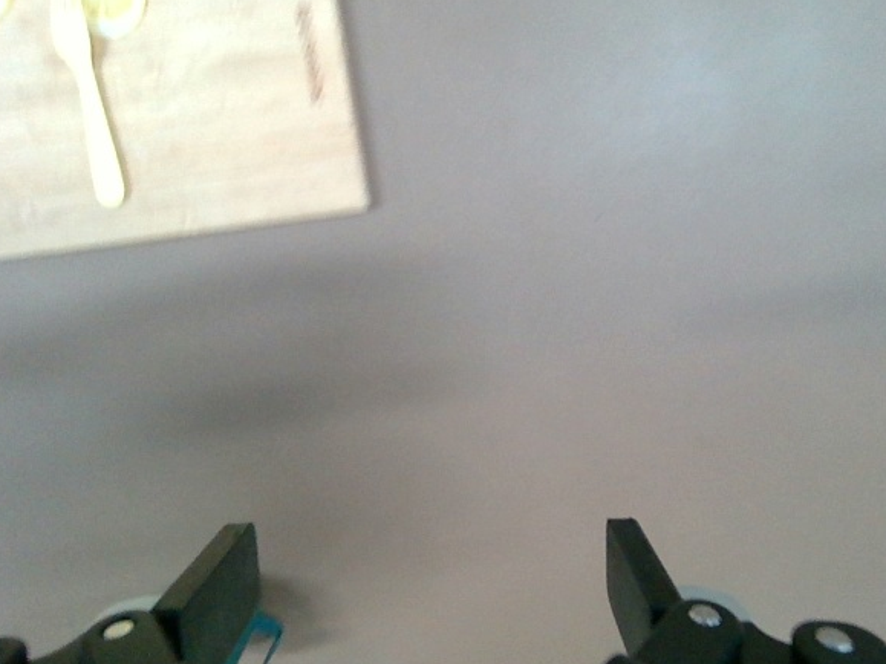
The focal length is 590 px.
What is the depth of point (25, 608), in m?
0.595
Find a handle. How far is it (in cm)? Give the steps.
Pixel: (106, 166)
Endpoints: (81, 73), (114, 206)
Span in pixels = √((114 − 81)² + (206 − 73)²) = 137 px
Physical span ≈ 10.3 cm
Depth = focal length × physical span / span in pixels = 590 × 10.3 / 137 = 44.4 cm
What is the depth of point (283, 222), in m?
0.491
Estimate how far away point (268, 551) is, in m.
0.571
